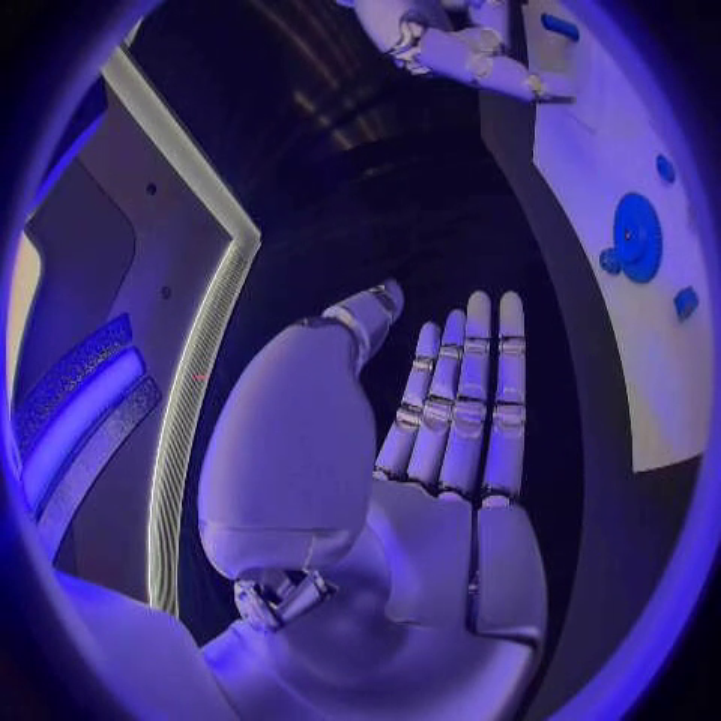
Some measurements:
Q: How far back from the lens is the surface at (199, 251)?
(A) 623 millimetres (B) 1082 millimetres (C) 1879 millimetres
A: (B)
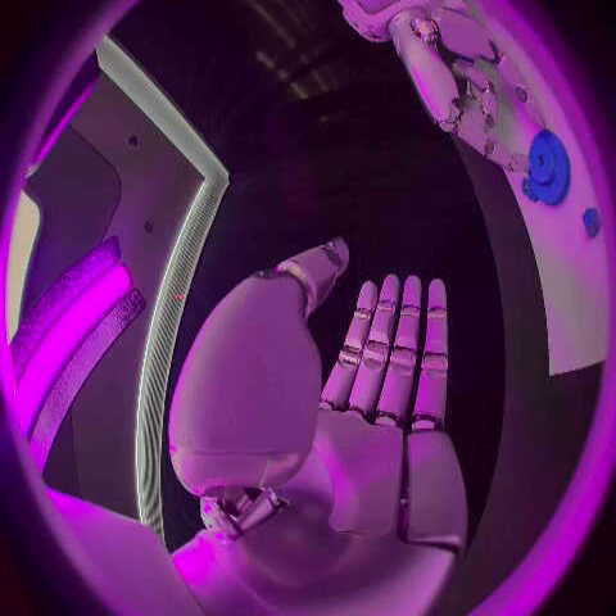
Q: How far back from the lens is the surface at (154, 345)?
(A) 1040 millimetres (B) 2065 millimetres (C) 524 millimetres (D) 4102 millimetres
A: (A)
